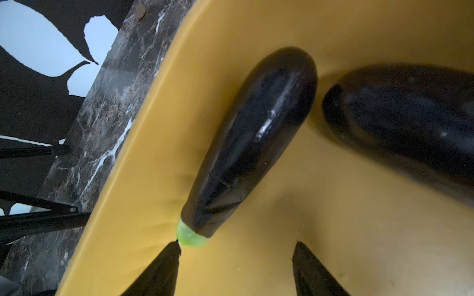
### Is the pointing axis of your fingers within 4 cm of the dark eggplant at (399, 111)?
nope

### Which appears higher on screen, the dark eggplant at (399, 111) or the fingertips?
The dark eggplant at (399, 111) is higher in the camera image.

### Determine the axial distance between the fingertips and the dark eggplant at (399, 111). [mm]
8 mm or so.

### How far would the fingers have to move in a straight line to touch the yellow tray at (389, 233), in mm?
roughly 84 mm

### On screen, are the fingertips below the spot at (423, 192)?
Yep.

